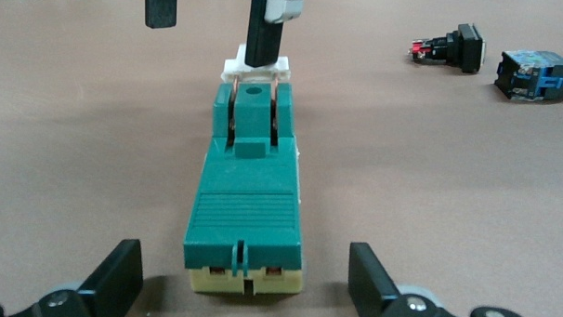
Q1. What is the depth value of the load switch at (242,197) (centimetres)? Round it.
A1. 14 cm

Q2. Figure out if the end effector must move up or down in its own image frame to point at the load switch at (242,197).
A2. Up

